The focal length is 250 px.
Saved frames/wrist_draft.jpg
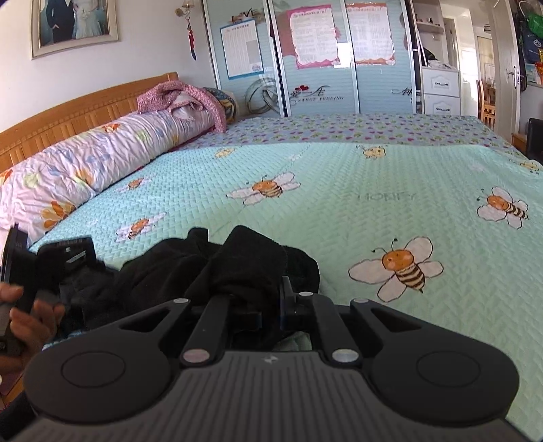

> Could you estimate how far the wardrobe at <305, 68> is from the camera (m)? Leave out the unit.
2.08
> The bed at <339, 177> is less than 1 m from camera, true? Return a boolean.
true
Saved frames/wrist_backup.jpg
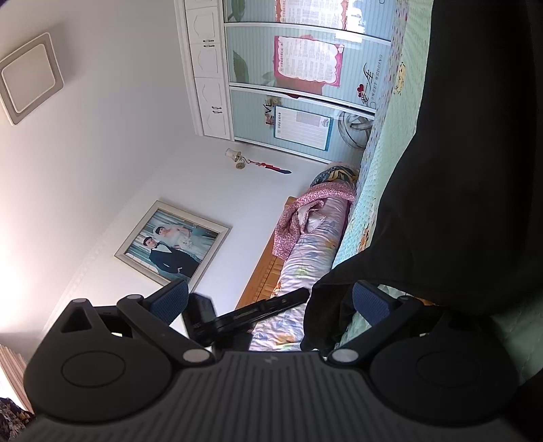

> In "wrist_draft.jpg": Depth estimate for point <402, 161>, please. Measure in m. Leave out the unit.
0.65
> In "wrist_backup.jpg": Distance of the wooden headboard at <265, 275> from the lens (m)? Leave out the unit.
1.78
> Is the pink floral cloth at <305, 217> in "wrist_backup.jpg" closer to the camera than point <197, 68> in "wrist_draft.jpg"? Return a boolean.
true
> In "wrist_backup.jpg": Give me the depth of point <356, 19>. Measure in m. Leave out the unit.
1.48
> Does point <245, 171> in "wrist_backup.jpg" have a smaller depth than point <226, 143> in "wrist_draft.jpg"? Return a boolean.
false
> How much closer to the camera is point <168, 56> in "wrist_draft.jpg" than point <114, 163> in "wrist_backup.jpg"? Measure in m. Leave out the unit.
0.27
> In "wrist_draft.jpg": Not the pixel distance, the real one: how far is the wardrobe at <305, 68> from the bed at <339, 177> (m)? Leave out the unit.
1.99
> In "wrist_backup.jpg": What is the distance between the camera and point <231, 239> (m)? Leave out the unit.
2.14
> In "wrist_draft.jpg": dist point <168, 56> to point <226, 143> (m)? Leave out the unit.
1.41
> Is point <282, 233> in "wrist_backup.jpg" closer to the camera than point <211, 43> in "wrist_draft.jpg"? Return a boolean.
true
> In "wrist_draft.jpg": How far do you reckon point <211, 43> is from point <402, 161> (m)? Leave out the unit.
2.53
